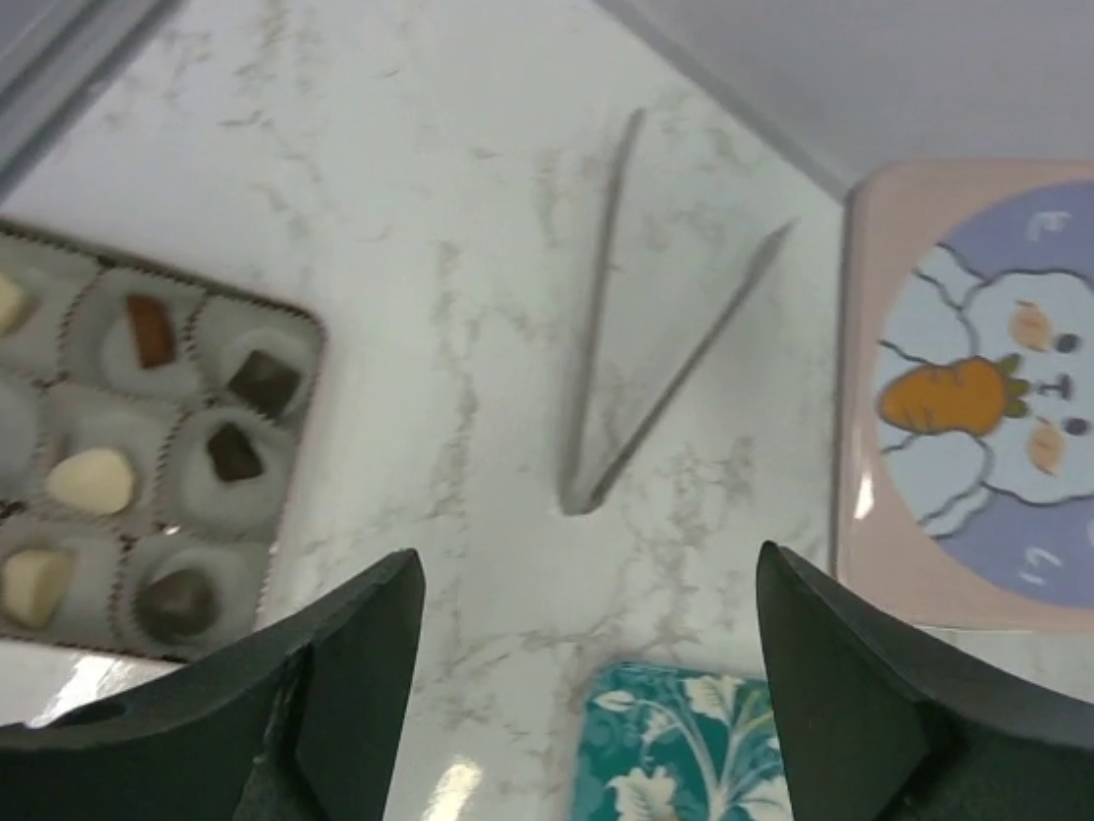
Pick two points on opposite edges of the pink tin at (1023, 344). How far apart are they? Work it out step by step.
Real size ≈ 17.5 cm
Edge pixels: (1023, 162), (1023, 627)
Size in the image = 627 − 162 = 465 px
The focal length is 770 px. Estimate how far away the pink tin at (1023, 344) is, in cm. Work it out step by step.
Distance from the camera = focal length × real size ÷ size in the image = 770 × 17.5 ÷ 465 = 29.0 cm
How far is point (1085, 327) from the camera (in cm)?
28.3
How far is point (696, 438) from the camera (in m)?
0.525
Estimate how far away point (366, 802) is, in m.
0.113
